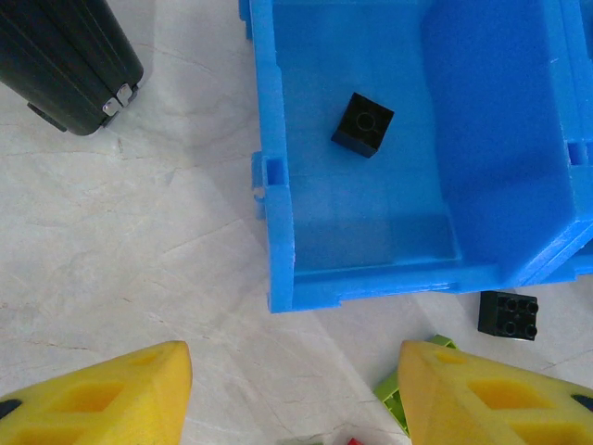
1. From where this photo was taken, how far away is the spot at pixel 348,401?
~256 mm
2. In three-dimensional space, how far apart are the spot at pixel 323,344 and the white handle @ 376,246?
I can't find the white handle in this picture.
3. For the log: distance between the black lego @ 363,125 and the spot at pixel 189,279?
~161 mm
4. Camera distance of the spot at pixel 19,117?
~250 mm
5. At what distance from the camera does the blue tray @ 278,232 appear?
~151 mm
